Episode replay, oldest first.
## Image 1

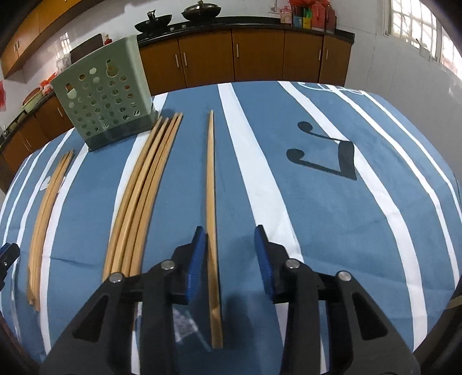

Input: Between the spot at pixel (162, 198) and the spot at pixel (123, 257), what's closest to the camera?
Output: Comparing the spot at pixel (162, 198) and the spot at pixel (123, 257), the smaller distance from the camera belongs to the spot at pixel (123, 257).
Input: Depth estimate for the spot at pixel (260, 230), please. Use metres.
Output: Measured from the camera, the spot at pixel (260, 230) is 0.111 metres away.
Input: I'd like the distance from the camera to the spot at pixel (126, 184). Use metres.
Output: The distance from the camera to the spot at pixel (126, 184) is 0.171 metres.
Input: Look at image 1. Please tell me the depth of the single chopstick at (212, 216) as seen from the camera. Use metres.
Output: Seen from the camera, the single chopstick at (212, 216) lies at a depth of 0.139 metres.
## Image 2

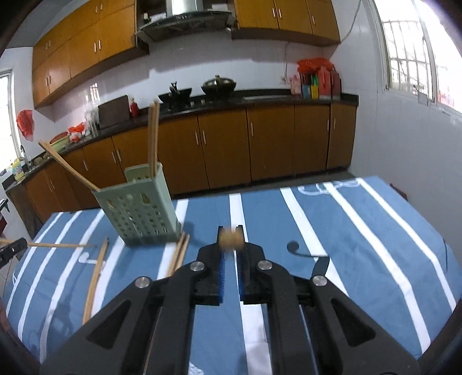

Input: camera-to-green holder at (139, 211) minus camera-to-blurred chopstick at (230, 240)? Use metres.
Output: Seen from the camera, the green holder at (139, 211) lies further off than the blurred chopstick at (230, 240) by about 0.170 metres.
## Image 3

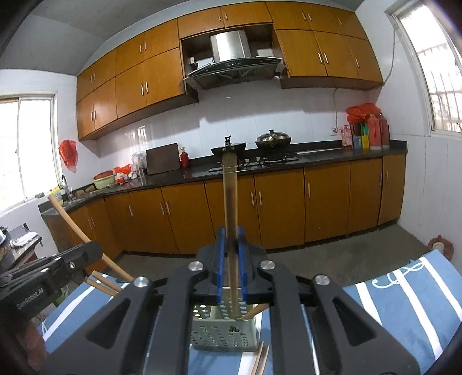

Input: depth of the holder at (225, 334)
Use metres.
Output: From the viewpoint of this photo, the holder at (225, 334) is 0.204 metres away.
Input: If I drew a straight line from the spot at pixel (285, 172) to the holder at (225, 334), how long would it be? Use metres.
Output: The straight-line distance between the spot at pixel (285, 172) and the holder at (225, 334) is 1.200 metres.
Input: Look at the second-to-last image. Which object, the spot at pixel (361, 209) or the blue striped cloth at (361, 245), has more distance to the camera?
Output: Ranking the spot at pixel (361, 209) and the blue striped cloth at (361, 245) by depth, the farther comes out as the spot at pixel (361, 209).
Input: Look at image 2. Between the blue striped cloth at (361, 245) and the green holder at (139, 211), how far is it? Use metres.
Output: A straight line from the green holder at (139, 211) to the blue striped cloth at (361, 245) would be 0.416 metres long.
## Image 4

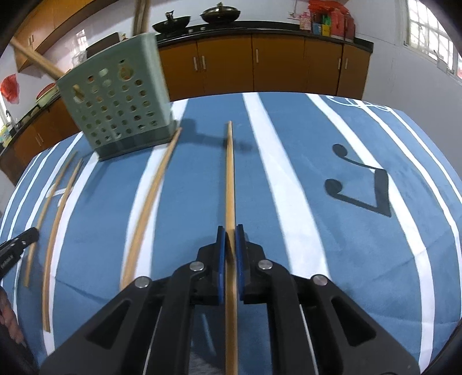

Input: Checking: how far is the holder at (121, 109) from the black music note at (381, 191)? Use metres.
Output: From the holder at (121, 109) to the black music note at (381, 191) it is 0.315 metres.
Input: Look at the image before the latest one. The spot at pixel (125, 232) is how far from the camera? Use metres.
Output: The distance between the lens and the spot at pixel (125, 232) is 1.602 metres.
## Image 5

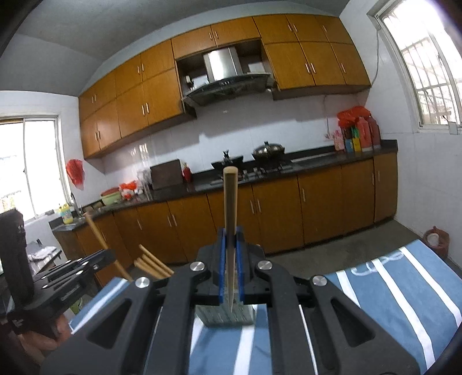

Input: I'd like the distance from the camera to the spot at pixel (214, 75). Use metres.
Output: The spot at pixel (214, 75) appears at a camera distance of 1.505 metres.
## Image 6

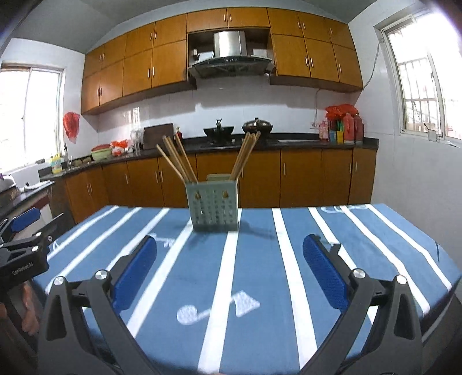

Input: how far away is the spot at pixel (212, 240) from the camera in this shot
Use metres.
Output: Looking through the camera, the spot at pixel (212, 240) is about 0.443 metres away.
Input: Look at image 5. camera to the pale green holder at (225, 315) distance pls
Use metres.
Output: The pale green holder at (225, 315) has a depth from the camera of 0.326 metres.
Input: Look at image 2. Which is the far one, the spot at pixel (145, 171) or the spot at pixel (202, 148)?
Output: For the spot at pixel (145, 171) versus the spot at pixel (202, 148), the deeper object is the spot at pixel (202, 148).
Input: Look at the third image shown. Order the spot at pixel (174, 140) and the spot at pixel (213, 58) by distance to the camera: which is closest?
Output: Of the spot at pixel (174, 140) and the spot at pixel (213, 58), the lower depth value goes to the spot at pixel (213, 58).
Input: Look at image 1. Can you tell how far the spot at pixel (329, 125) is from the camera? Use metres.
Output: Relative to the camera, the spot at pixel (329, 125) sits at a depth of 0.222 metres.
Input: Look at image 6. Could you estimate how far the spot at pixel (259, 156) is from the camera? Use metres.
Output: The camera is separated from the spot at pixel (259, 156) by 1.563 metres.
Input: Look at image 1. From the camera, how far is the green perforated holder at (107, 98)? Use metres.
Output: Relative to the camera, the green perforated holder at (107, 98) sits at a depth of 0.173 metres.
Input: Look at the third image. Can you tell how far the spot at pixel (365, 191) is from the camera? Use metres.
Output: From the lens, the spot at pixel (365, 191) is about 1.219 metres away.
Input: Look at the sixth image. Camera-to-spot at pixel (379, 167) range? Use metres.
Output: From where the picture was taken, the spot at pixel (379, 167) is about 1.446 metres away.
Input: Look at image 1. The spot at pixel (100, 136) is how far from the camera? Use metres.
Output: The spot at pixel (100, 136) appears at a camera distance of 0.213 metres.
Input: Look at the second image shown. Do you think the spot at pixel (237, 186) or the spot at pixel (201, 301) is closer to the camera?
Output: In the comparison between the spot at pixel (237, 186) and the spot at pixel (201, 301), the closer to the camera is the spot at pixel (201, 301).
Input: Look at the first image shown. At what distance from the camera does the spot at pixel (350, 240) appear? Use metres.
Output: The spot at pixel (350, 240) lies at roughly 0.119 metres from the camera.
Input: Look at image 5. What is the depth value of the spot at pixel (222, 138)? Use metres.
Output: The z-distance from the camera to the spot at pixel (222, 138) is 1.938 metres.
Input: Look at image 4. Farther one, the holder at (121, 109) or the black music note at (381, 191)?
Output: Between the holder at (121, 109) and the black music note at (381, 191), the more distant from the lens is the holder.
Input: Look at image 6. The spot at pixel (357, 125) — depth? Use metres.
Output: Along the camera's viewing axis, the spot at pixel (357, 125) is 1.590 metres out.
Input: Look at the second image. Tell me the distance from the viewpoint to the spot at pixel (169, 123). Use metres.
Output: From where the picture was taken, the spot at pixel (169, 123) is about 1.268 metres away.
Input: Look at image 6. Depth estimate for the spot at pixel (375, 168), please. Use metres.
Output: From where the picture was taken, the spot at pixel (375, 168) is about 1.510 metres away.
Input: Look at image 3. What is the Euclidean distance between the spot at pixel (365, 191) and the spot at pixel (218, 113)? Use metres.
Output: Taking depth into account, the spot at pixel (365, 191) and the spot at pixel (218, 113) are 1.640 metres apart.
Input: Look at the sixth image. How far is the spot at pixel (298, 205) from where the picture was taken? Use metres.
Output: In camera coordinates, the spot at pixel (298, 205) has a depth of 1.689 metres.
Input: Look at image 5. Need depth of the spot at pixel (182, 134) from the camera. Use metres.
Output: The spot at pixel (182, 134) lies at roughly 1.984 metres from the camera.
